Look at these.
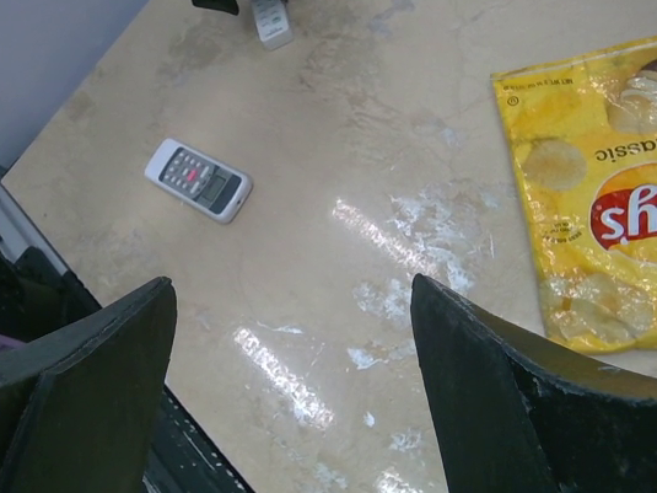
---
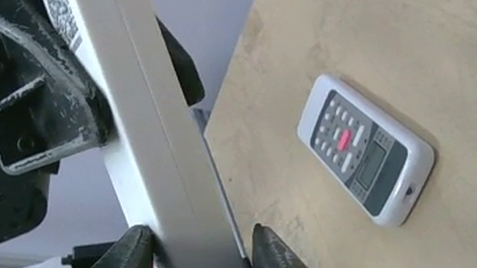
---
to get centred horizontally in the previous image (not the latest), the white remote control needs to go right.
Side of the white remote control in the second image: right.
